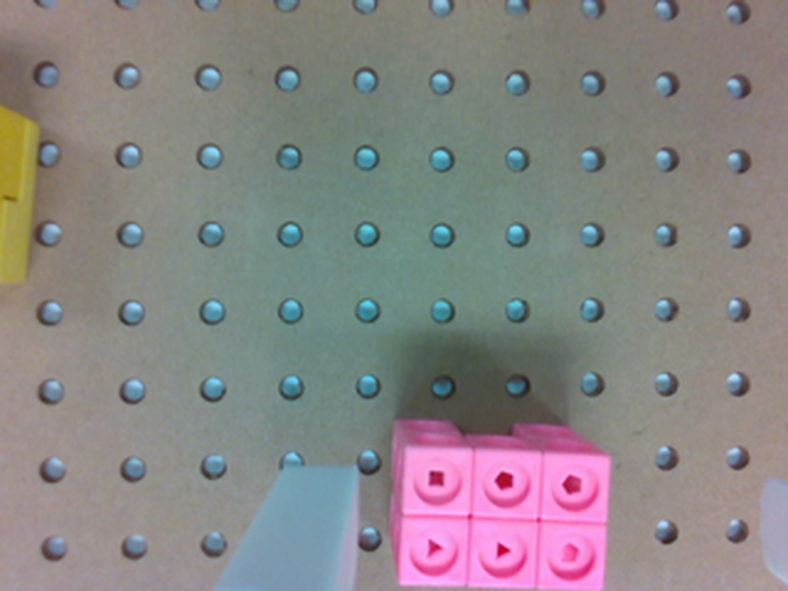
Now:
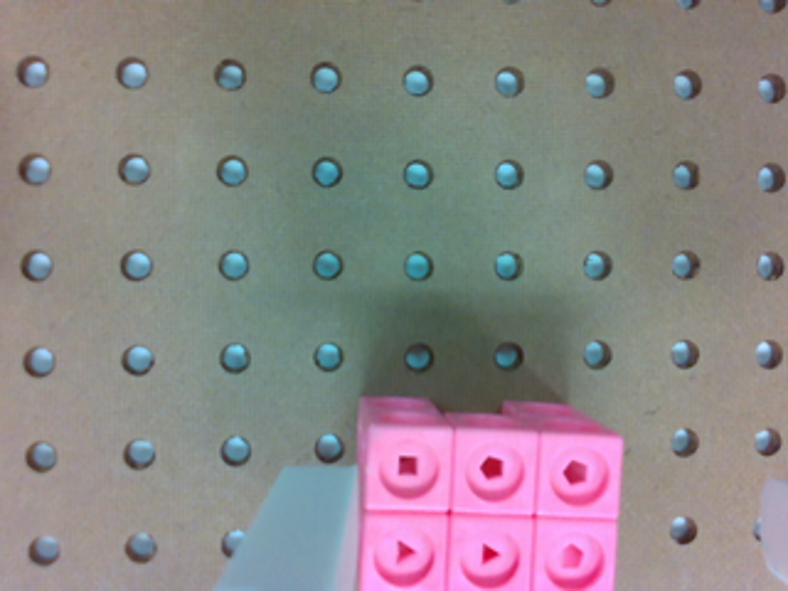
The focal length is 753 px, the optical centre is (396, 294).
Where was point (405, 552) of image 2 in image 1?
[434, 548]
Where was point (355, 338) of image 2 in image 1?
[390, 371]
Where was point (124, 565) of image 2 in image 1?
[200, 559]
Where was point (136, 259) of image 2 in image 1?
[211, 307]
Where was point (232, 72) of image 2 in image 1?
[290, 153]
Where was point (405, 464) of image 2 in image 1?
[434, 477]
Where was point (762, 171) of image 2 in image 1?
[731, 230]
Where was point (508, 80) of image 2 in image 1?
[516, 157]
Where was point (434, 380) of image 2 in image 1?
[456, 405]
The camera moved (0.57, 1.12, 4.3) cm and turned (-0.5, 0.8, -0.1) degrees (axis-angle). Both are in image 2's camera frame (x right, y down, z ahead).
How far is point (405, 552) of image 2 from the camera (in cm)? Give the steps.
Match in image 1: (434, 548)
Lens distortion: small
Without the rotation = (434, 548) rotated by (0.5, -0.8, 0.1) degrees = (423, 541)
Disparity in x = 423 - 405 = 18 px
Pixels from centre = 423 - 396 = 27 px
Depth = (focal length · move right - pixels from centre · move ahead) / disparity = (753 · 0.57 - 27 · 4.3) / 18 = (429.21 - 116.1) / 18 = 313.11 / 18 = 17.4 cm
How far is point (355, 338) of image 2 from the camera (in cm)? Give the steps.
Match in image 1: (390, 371)
Lens distortion: small
Without the rotation = (390, 371) rotated by (0.5, -0.8, 0.1) degrees = (379, 364)
Disparity in y = 364 - 338 = 26 px
Pixels from centre = 364 - 294 = 70 px
Depth = (focal length · move down - pixels from centre · move ahead) / disparity = (753 · 1.12 - 70 · 4.3) / 26 = (843.36 - 301) / 26 = 542.36 / 26 = 20.9 cm
